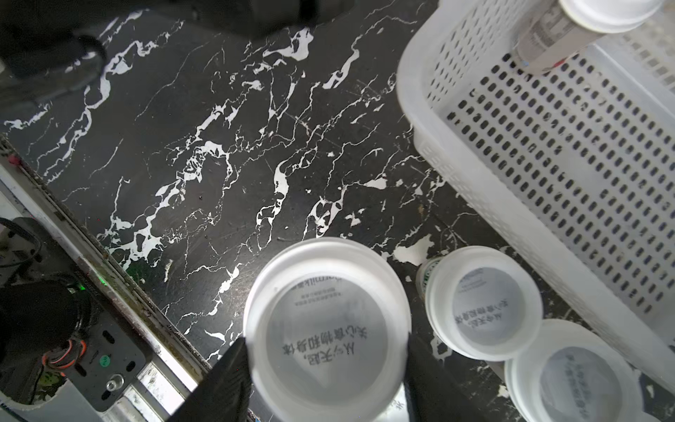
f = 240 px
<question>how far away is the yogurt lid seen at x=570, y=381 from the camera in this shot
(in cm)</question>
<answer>about 15.8 centimetres</answer>
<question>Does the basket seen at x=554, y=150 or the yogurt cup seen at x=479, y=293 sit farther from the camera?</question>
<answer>the basket</answer>
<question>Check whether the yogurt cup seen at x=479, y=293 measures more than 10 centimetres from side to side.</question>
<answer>no</answer>
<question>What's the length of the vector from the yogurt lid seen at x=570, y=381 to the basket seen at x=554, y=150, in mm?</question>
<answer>about 195 millimetres</answer>
